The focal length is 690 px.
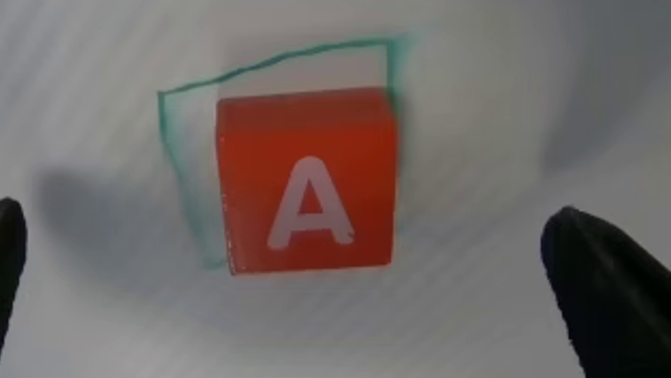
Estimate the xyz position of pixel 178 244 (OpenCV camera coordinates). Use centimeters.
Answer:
(-3.2, 1.1, 13.8)

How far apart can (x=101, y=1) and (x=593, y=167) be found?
0.315 feet

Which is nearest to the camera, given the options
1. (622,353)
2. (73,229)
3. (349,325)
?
(622,353)

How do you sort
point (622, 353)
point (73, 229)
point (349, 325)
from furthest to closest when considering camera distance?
point (349, 325)
point (73, 229)
point (622, 353)

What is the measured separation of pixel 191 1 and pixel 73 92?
27 mm

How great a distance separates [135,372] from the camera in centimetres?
15.3

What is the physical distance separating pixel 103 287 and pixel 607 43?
106 millimetres

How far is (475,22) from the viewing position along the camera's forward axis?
0.409 ft

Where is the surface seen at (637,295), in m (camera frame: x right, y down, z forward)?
(0.043, 0.016, 0.108)

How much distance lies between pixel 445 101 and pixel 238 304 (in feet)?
0.19

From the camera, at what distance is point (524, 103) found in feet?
0.44

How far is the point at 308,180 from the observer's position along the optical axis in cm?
11.7

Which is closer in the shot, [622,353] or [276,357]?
[622,353]

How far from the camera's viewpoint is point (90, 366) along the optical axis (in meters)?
0.15

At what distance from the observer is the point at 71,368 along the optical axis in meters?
0.15

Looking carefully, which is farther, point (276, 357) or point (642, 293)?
point (276, 357)

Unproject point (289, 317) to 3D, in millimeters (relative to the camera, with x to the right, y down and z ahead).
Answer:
(-10, 28, 150)

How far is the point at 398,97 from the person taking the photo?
0.423ft

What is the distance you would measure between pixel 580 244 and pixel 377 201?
1.34 inches

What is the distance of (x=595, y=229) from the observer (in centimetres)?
12.2

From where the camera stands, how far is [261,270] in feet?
0.41

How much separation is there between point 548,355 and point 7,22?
13.4 centimetres
